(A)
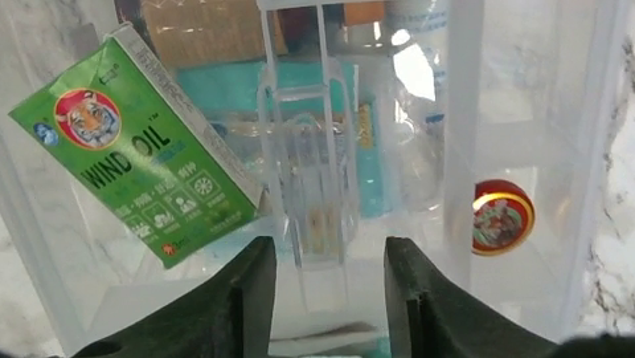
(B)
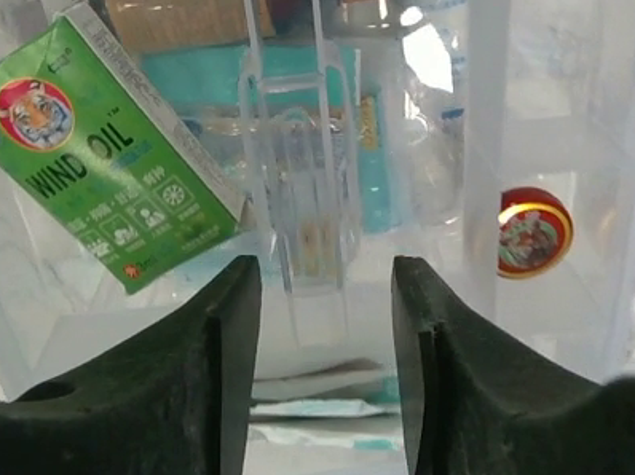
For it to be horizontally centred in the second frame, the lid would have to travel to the left.
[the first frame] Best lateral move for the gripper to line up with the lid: right.
